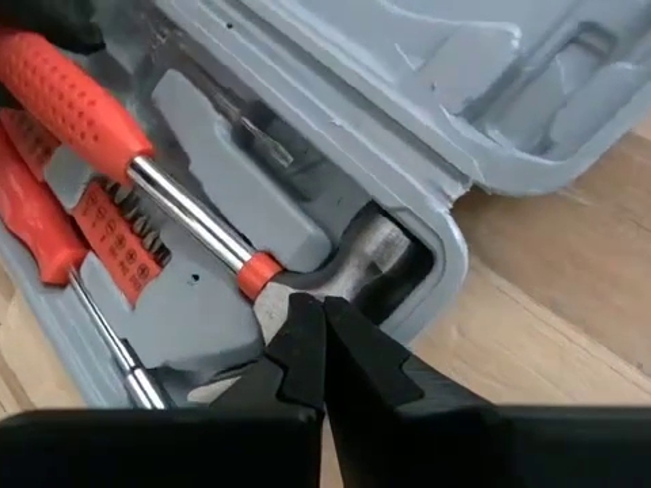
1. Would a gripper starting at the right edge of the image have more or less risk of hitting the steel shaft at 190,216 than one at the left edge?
Less.
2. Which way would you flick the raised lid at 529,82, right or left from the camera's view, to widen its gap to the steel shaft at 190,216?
Right.
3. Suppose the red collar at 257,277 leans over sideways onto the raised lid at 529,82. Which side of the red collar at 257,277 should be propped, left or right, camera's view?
Right.
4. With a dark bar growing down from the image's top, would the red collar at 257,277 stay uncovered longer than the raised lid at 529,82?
Yes.
